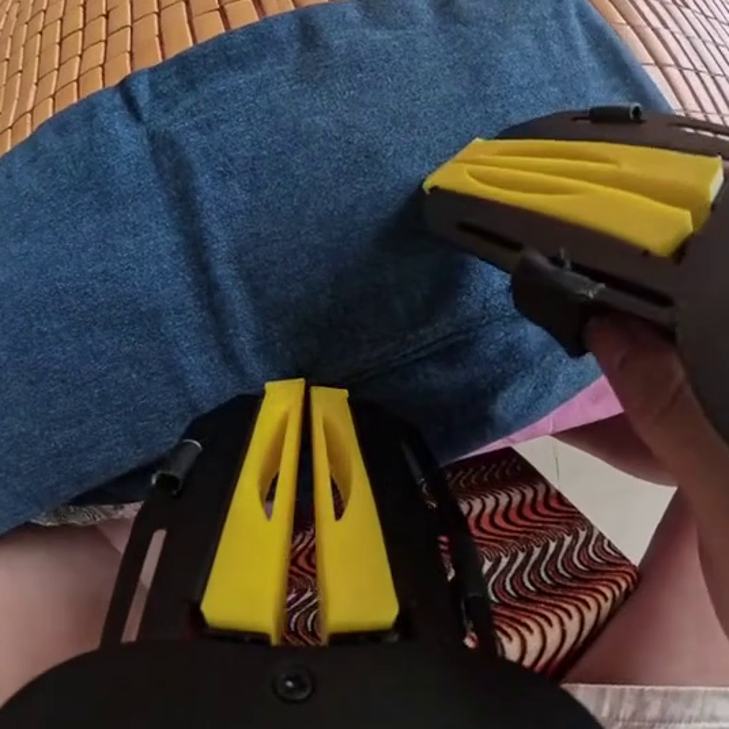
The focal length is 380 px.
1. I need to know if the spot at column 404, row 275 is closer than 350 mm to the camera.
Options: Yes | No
Yes
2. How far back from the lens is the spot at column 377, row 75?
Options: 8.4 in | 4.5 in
8.4 in
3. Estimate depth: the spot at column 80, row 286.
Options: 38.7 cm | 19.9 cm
19.9 cm
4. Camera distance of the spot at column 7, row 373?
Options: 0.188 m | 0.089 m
0.188 m
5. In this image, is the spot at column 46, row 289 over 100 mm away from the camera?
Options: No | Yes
Yes
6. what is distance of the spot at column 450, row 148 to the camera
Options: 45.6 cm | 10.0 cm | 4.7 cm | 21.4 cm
21.4 cm
